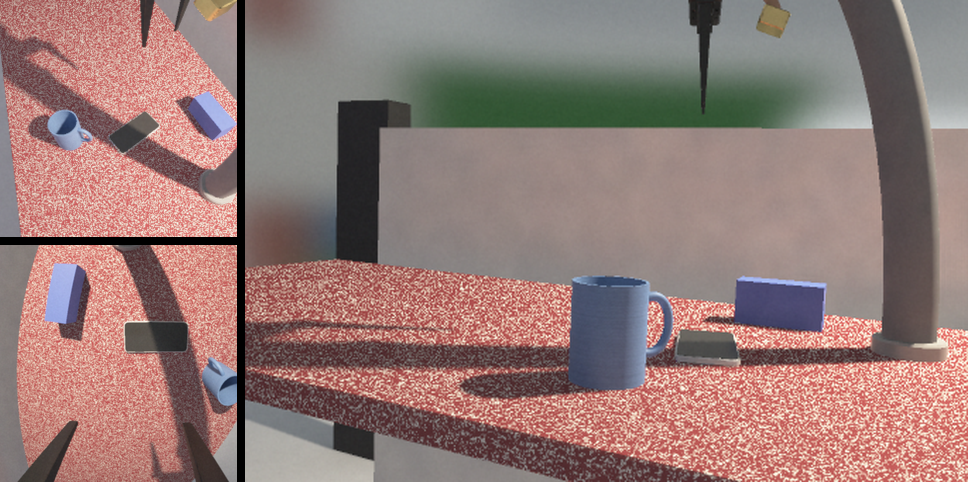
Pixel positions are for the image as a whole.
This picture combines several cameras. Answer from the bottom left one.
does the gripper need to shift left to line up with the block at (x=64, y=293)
Yes
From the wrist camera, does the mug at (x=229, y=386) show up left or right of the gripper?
Right
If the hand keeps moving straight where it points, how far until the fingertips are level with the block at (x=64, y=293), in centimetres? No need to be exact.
23 cm
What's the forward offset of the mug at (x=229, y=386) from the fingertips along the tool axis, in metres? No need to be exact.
0.26 m
